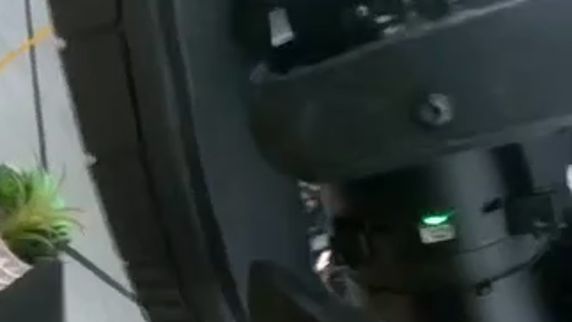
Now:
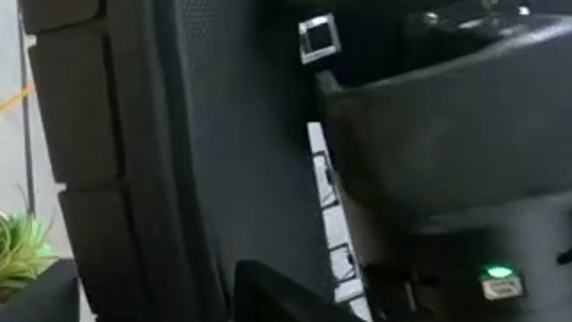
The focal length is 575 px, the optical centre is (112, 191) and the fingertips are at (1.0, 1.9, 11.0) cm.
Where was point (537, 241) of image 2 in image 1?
[468, 193]
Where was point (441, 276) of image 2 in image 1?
[391, 225]
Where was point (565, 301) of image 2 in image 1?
[493, 243]
